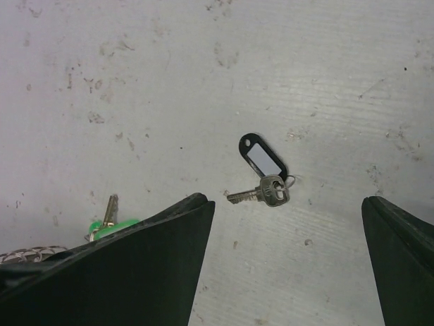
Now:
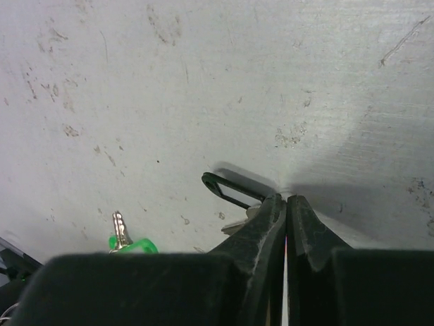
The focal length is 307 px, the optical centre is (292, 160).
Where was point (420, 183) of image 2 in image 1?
[373, 167]
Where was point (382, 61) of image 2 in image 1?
[361, 96]
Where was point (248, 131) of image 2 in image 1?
[268, 129]
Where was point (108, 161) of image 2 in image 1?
[126, 147]
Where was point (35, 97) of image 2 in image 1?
[70, 87]
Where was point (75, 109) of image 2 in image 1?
[111, 101]
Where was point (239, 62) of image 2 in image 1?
[274, 85]
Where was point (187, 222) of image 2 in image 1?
hidden
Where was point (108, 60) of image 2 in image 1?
[166, 69]
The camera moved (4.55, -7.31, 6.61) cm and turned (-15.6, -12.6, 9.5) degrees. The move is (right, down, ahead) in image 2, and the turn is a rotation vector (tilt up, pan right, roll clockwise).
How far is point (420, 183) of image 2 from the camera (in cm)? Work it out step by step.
Same point in image 1: (373, 167)
Lens distortion: small
With the camera's turn undone = (373, 167) rotated by (15.6, 12.6, -9.5) degrees = (449, 57)
Parallax in y = 57 - 183 = -126 px
Pixels from centre = 57 - 160 = -103 px
Depth = (focal length · move down - pixels from centre · move ahead) / parallax = (307 · (-7.31) - (-103) · 6.61) / (-126) = (-2244.17 - (-680.83)) / (-126) = -1563.34 / (-126) = 12.4 cm
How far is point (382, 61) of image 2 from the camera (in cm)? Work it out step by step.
Same point in image 1: (361, 96)
Lens distortion: small
With the camera's turn undone = (361, 96) rotated by (15.6, 12.6, -9.5) degrees = (428, -28)
Parallax in y = -28 - 61 = -89 px
Pixels from centre = -28 - 160 = -188 px
Depth = (focal length · move down - pixels from centre · move ahead) / parallax = (307 · (-7.31) - (-188) · 6.61) / (-89) = (-2244.17 - (-1242.68)) / (-89) = -1001.49 / (-89) = 11.3 cm
